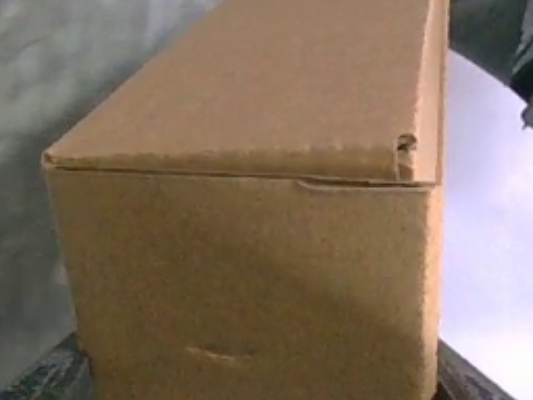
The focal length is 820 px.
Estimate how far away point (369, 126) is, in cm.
10.4
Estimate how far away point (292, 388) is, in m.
0.12
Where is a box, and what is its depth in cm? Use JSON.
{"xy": [246, 198], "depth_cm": 10.4}
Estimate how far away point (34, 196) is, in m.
0.19
